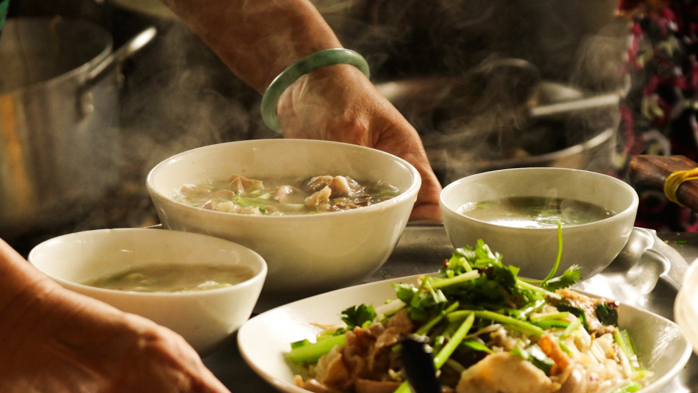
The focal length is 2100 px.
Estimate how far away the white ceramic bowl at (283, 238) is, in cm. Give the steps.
Edges: (146, 187), (420, 187)
Actual size ≈ 19.2 cm
Apparent size = 420 - 146 = 274 px
Distance from the camera = focal length · actual size / apparent size = 2100 · 19.2 / 274 = 147.2 cm
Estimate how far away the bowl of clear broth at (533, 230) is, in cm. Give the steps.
Edges: (442, 220), (634, 225)
Actual size ≈ 14.1 cm
Apparent size = √((634 - 442)² + (225 - 220)²) = 192 px
Distance from the camera = focal length · actual size / apparent size = 2100 · 14.1 / 192 = 154.2 cm
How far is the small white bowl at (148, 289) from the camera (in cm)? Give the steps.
Edges: (47, 240), (235, 331)
Actual size ≈ 14.3 cm
Apparent size = √((235 - 47)² + (331 - 240)²) = 209 px
Distance from the camera = focal length · actual size / apparent size = 2100 · 14.3 / 209 = 143.7 cm
